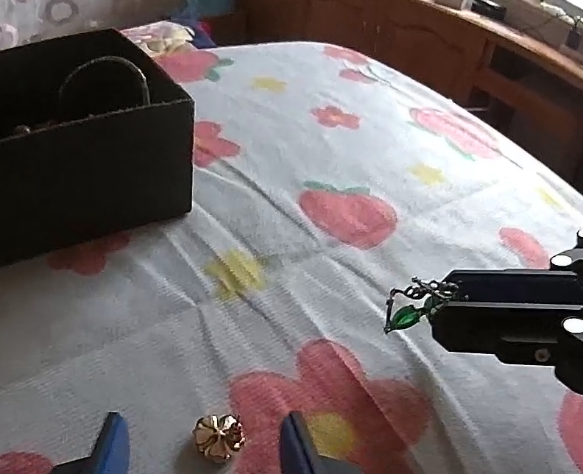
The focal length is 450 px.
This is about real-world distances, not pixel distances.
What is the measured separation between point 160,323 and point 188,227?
2.07 inches

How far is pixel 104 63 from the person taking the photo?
0.615 feet

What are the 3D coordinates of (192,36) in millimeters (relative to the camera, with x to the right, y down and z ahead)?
(-262, -600, 1222)

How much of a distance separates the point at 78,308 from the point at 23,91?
150 millimetres

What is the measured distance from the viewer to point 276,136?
0.264 meters

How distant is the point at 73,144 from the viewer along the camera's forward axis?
143 millimetres

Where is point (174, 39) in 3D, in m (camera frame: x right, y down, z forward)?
(-0.299, -0.563, 1.153)

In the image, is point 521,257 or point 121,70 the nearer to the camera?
point 121,70

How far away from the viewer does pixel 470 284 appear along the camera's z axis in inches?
5.96

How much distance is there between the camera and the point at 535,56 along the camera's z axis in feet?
3.311

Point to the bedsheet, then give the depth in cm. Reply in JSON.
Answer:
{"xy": [354, 157], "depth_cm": 26.0}

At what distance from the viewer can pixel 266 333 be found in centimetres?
15.3

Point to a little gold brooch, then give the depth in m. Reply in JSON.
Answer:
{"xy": [219, 440], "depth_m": 0.116}

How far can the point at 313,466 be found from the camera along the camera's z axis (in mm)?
87

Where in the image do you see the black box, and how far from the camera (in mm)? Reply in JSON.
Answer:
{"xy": [30, 157], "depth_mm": 135}

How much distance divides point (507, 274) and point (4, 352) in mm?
175

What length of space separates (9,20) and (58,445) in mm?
2009

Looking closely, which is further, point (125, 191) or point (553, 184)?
point (553, 184)

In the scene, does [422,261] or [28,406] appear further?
[422,261]

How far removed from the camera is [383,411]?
0.137 metres
